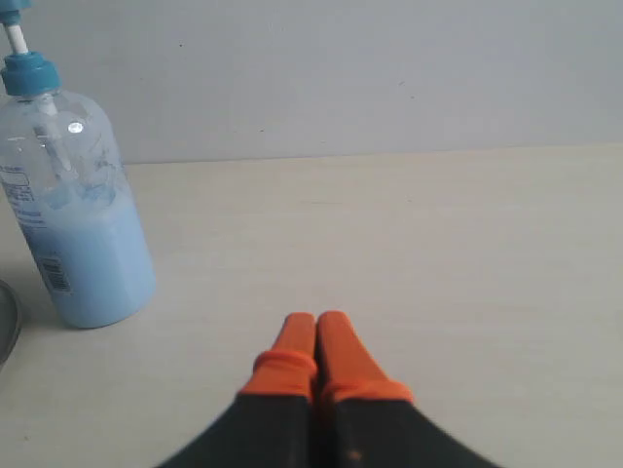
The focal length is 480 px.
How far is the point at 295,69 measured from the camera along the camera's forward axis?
648 mm

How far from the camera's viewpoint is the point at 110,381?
14.38 inches

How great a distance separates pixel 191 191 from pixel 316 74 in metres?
0.230

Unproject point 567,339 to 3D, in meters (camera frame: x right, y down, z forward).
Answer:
(0.197, 0.096, 0.371)

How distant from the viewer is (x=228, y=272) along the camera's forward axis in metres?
0.474

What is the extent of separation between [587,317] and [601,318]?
10mm

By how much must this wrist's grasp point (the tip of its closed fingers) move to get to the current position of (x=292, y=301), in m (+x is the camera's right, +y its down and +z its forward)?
(-0.017, 0.044, 0.309)

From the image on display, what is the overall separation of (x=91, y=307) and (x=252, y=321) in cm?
13.6

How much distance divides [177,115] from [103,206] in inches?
13.13

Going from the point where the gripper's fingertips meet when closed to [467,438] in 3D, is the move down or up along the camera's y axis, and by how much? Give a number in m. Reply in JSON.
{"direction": "down", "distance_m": 0.107}

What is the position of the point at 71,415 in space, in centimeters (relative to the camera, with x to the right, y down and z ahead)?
(-16.8, 14.1, 34.1)

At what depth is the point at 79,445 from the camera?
12.60 inches

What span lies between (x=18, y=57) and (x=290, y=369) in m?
0.347

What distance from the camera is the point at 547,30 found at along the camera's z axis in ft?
1.980

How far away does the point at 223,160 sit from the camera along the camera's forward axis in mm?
725

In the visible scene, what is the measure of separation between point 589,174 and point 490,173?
0.382ft

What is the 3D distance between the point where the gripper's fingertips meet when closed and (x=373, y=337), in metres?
0.277

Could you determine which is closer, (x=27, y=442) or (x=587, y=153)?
(x=27, y=442)

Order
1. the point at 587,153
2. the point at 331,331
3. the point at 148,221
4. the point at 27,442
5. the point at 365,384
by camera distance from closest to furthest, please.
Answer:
the point at 365,384 → the point at 331,331 → the point at 27,442 → the point at 148,221 → the point at 587,153

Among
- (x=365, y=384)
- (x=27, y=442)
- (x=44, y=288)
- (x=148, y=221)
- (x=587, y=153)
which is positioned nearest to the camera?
(x=365, y=384)

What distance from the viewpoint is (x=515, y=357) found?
0.359 meters

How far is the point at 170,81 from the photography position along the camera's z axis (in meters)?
0.668

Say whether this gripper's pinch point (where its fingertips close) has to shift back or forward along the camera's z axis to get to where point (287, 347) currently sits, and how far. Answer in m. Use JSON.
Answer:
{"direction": "back", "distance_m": 0.023}

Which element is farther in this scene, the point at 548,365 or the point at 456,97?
the point at 456,97

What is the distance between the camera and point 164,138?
0.715 m

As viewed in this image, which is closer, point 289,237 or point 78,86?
point 289,237

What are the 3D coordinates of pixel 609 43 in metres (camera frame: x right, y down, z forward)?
(0.376, -0.215, 0.606)
